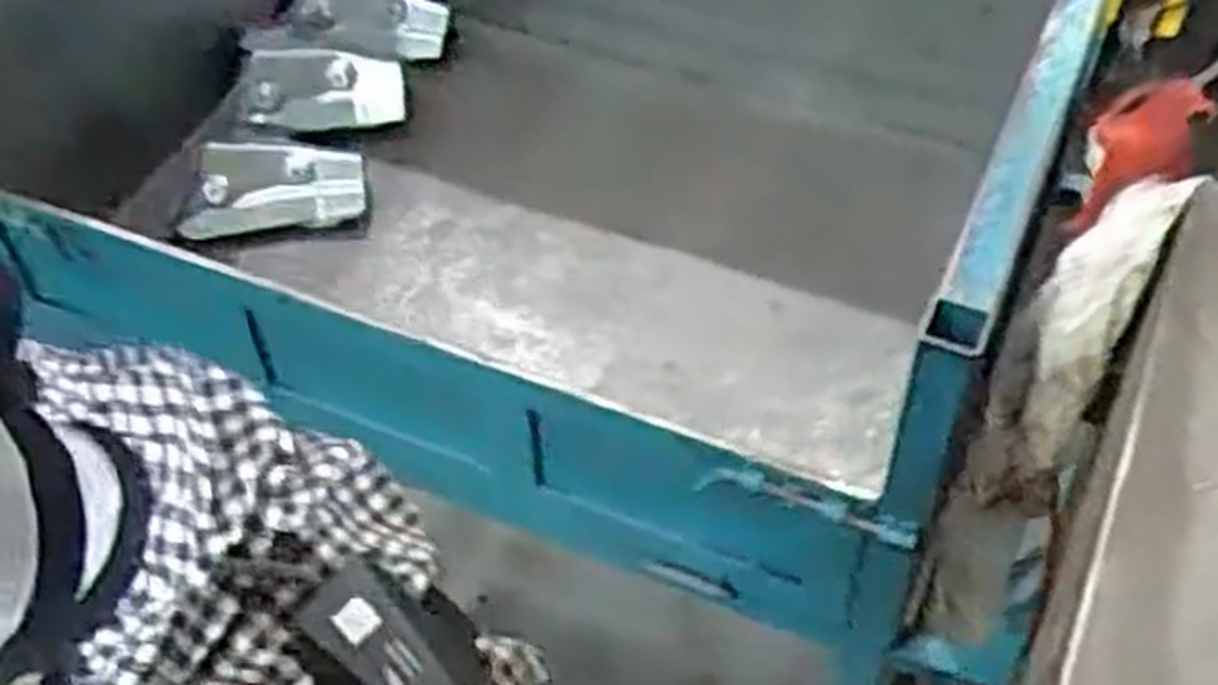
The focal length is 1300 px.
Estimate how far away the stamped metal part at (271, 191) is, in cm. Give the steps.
Opposite edges: (175, 223), (368, 204)
Physical size ≈ 21.7 cm
Apparent size = √((368 − 175)² + (223 − 204)²) = 194 px
Distance = focal length × physical size / apparent size = 1300 × 21.7 / 194 = 145.4 cm
